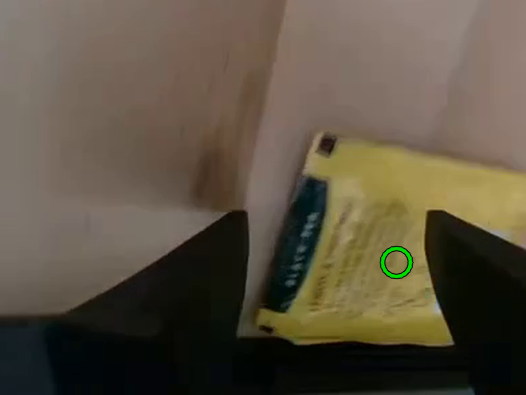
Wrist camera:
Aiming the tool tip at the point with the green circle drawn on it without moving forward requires 1.9 centimetres to the right and 1.9 centimetres down.
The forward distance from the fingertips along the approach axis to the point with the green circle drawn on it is 1.5 centimetres.
